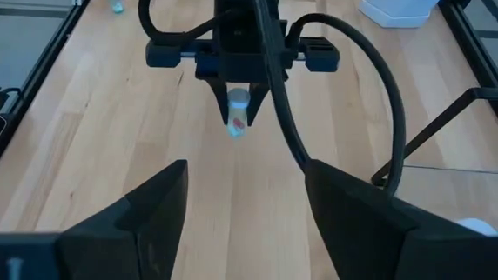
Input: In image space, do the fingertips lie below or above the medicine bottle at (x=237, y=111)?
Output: The fingertips appear below the medicine bottle at (x=237, y=111) in the image.
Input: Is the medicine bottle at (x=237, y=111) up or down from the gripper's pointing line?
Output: Move the gripper down.
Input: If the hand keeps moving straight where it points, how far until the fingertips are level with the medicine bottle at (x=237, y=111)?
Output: 20.4 centimeters or so.
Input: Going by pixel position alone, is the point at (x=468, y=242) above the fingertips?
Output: No.
